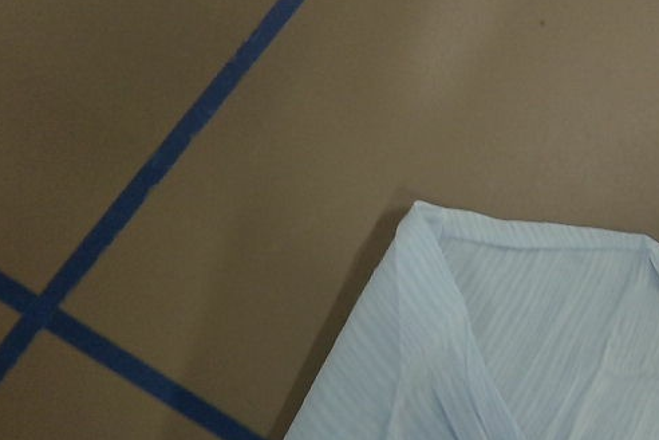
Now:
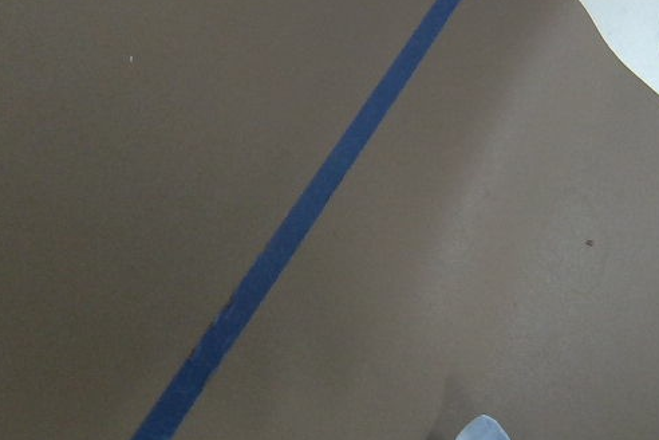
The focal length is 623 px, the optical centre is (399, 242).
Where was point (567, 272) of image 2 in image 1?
[518, 44]
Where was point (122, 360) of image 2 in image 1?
[182, 56]
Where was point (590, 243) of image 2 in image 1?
[543, 23]
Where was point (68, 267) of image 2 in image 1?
out of view
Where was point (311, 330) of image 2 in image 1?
[310, 56]
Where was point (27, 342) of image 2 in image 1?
[122, 36]
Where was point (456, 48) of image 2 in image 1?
out of view
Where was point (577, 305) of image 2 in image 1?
[523, 69]
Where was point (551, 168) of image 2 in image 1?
out of view
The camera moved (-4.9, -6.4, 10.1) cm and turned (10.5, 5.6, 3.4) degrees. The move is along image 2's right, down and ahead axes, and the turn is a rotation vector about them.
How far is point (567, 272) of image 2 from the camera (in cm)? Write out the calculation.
Match in image 1: (518, 44)
Lens distortion: small
Corrected for the turn = (518, 44) rotated by (-10.5, -5.6, -3.4) degrees = (444, 161)
Parallax in x = 444 - 567 = -123 px
Pixels from centre = 444 - 399 = 45 px
Depth = (focal length × move right - pixels from centre × move ahead) / parallax = (623 × (-4.9) - 45 × 10.1) / (-123) = (-3052.7 - 454.5) / (-123) = -3507.2 / (-123) = 28.5 cm
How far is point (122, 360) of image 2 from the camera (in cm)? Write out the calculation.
Match in image 1: (182, 56)
Lens distortion: small
Corrected for the turn = (182, 56) rotated by (-10.5, -5.6, -3.4) degrees = (113, 185)
Parallax in y = 185 - 360 = -175 px
Pixels from centre = 185 - 242 = -57 px
Depth = (focal length × move down - pixels from centre × move ahead) / parallax = (623 × (-6.4) - (-57) × 10.1) / (-175) = (-3987.2 - (-575.7)) / (-175) = -3411.5 / (-175) = 19.5 cm
